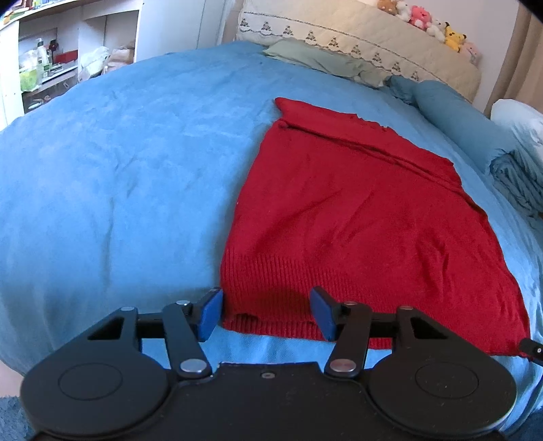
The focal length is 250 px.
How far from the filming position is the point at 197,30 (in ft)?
4.25

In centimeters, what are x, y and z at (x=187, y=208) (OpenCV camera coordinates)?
(-8.2, -2.8, 24.4)

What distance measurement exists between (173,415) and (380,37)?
2.21 m

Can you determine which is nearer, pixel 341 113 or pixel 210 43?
pixel 341 113

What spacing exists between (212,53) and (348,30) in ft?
3.93

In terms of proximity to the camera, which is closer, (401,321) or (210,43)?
(401,321)

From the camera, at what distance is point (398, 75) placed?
149.3 cm

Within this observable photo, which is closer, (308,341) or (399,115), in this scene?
(308,341)

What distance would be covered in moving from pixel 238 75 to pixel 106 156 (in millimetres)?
596

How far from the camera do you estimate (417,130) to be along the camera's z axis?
75.9 cm

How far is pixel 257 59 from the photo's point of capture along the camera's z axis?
1042 millimetres

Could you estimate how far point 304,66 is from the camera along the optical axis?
124.7cm

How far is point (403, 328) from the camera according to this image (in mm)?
77

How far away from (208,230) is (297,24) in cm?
200.7

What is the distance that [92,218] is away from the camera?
0.20 meters

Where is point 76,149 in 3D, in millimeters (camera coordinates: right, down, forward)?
(-268, -121, 263)

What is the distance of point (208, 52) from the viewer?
3.079 ft

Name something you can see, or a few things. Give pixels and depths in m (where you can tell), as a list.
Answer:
- red knit garment [356, 217]
- white pillow [521, 120]
- green pillow [322, 60]: 1.236 m
- blue bedspread [118, 176]: 0.249 m
- cream headboard [356, 37]: 1.392 m
